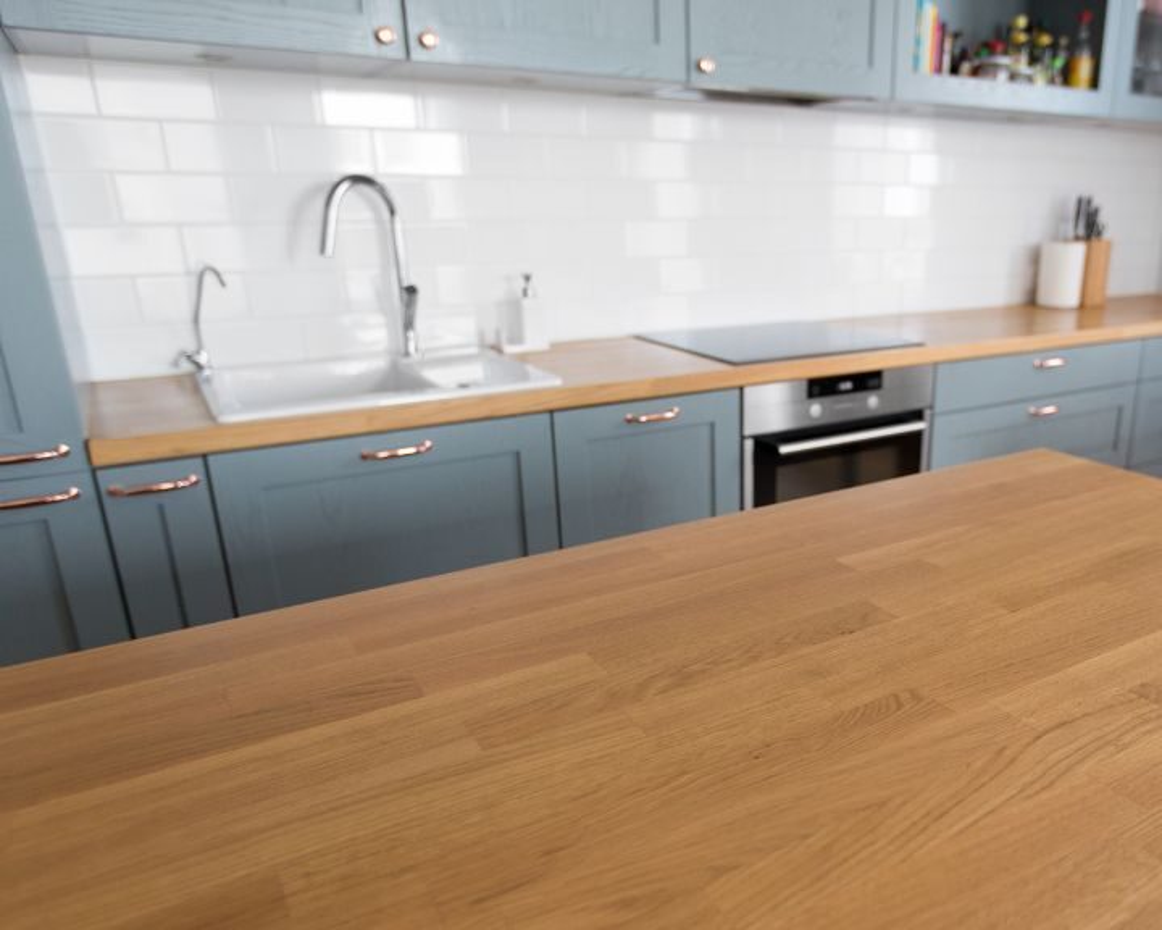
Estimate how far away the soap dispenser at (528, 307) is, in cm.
231.8
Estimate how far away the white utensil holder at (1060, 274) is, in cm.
310.0
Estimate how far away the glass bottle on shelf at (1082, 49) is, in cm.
279.9
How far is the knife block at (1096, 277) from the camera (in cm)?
311.3
